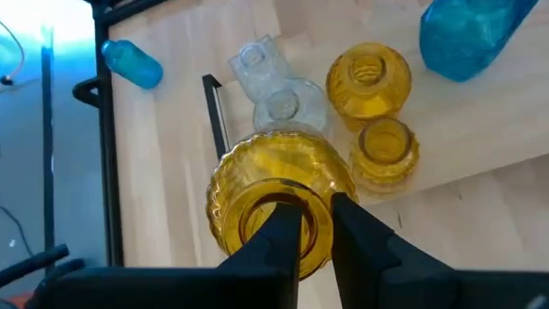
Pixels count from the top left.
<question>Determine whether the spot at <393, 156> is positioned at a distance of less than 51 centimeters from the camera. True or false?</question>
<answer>True</answer>
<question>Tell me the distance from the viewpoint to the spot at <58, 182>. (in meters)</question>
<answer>Looks like 1.756 meters.</answer>
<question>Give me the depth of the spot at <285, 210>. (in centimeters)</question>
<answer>I'd say 8.9 centimeters.</answer>
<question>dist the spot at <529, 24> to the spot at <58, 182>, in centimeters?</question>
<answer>It comes to 210.0 centimeters.</answer>
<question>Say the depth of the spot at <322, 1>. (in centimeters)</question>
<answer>54.6 centimeters.</answer>
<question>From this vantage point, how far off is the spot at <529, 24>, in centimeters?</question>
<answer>Estimated at 30.0 centimeters.</answer>
